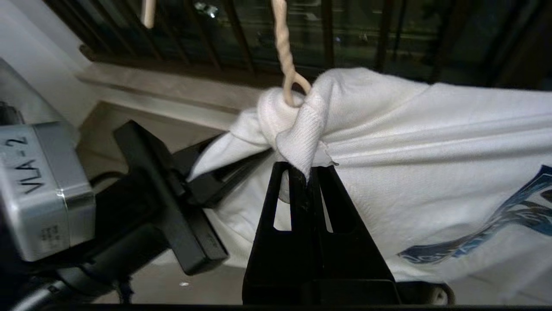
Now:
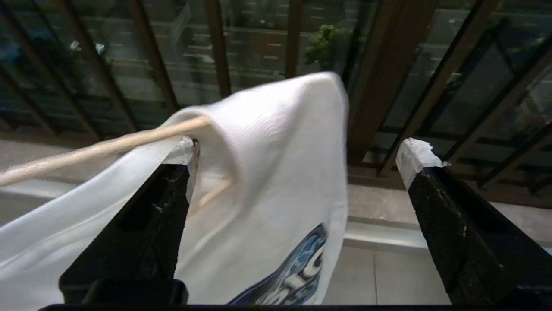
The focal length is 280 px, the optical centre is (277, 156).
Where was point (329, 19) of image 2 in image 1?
out of view
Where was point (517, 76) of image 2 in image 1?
out of view
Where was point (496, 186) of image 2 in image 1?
out of view
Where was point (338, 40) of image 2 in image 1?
out of view
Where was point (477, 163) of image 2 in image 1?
out of view
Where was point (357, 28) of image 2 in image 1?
out of view
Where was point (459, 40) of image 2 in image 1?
out of view
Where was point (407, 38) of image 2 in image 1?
out of view
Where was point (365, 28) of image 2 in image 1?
out of view
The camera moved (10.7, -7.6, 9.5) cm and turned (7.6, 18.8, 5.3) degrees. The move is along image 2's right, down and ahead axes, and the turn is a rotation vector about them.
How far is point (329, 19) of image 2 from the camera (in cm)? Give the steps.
Same point in image 1: out of view, so can't triangulate
Estimated depth ≈ 45.4 cm
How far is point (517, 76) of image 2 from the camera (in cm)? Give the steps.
Same point in image 1: out of view, so can't triangulate
Estimated depth ≈ 48.3 cm
